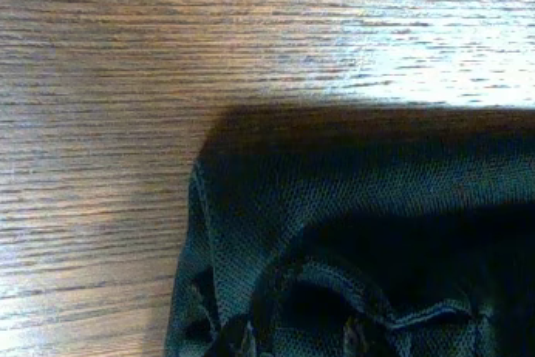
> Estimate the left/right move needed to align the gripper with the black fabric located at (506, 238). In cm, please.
5.5 cm to the right.
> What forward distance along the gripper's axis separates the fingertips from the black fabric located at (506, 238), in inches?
The black fabric located at (506, 238): 1.7 in.
